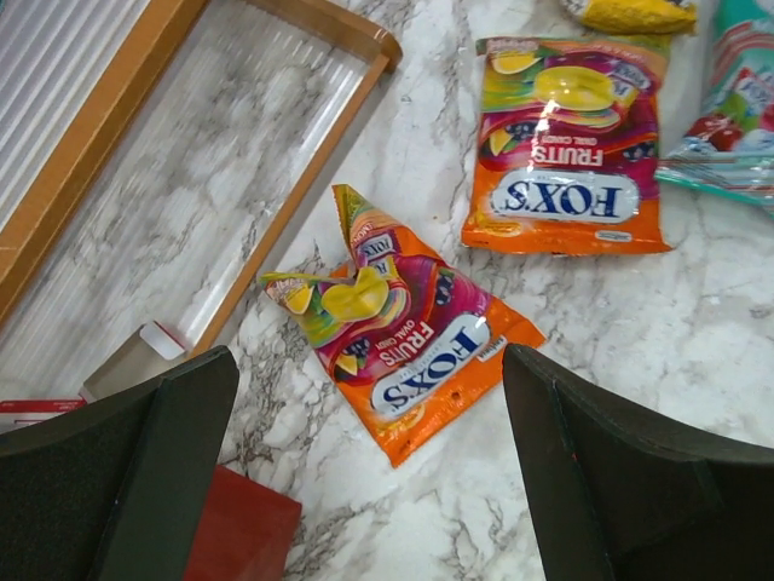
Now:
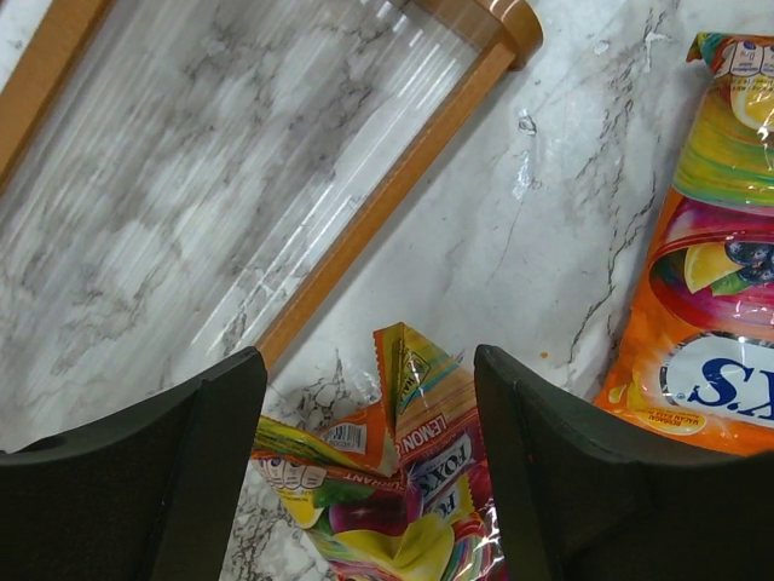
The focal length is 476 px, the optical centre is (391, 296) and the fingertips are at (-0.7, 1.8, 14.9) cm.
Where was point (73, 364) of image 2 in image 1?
[139, 285]
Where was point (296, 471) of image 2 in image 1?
[297, 279]
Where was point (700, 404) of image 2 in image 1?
[511, 210]
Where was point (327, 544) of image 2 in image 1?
[318, 321]
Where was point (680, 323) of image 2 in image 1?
[494, 173]
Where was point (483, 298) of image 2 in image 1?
[395, 193]
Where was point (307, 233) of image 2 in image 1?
[290, 175]
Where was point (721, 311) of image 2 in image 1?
[510, 159]
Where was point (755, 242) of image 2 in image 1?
[516, 123]
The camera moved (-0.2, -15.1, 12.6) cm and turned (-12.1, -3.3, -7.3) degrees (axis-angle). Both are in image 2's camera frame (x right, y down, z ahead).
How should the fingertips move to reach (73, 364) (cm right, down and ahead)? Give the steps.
In image 1: (139, 285)
Lens distortion: small
Corrected for the turn = (139, 285) rotated by (12.1, 3.3, 7.3) degrees = (175, 154)
Shift in y = 154 - 364 = -210 px
Pixels from centre = 154 - 296 = -142 px
Depth = (focal length · move down - pixels from centre · move ahead) / shift = (476 · (-15.1) - (-142) · 12.6) / (-210) = (-7187.6 - (-1789.2)) / (-210) = -5398.4 / (-210) = 25.7 cm
Right of the camera ≈ -17.4 cm
Down from the camera ≈ 3.7 cm
Offset = (right, down, depth) - fingertips = (-17.4, 3.7, 25.7) - (-0.7, 1.8, 14.9) = (-16.7, 1.9, 10.8) cm
Would closing now pinch that exact spot? no
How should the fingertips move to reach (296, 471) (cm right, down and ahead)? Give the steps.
In image 1: (297, 279)
Lens distortion: small
Corrected for the turn = (297, 279) rotated by (12.1, 3.3, 7.3) degrees = (332, 166)
Shift in y = 166 - 471 = -305 px
Pixels from centre = 166 - 296 = -130 px
Depth = (focal length · move down - pixels from centre · move ahead) / shift = (476 · (-15.1) - (-130) · 12.6) / (-305) = (-7187.6 - (-1638)) / (-305) = -5549.6 / (-305) = 18.2 cm
Right of the camera = (x - centre x) · depth / focal length = (296 - 391) · 18.2 / 476 = -3.6 cm
Down from the camera = (y - centre y) · depth / focal length = (471 - 296) · 18.2 / 476 = 6.7 cm
Offset = (right, down, depth) - fingertips = (-3.6, 6.7, 18.2) - (-0.7, 1.8, 14.9) = (-2.9, 4.9, 3.3) cm
Would closing now pinch that exact spot? no
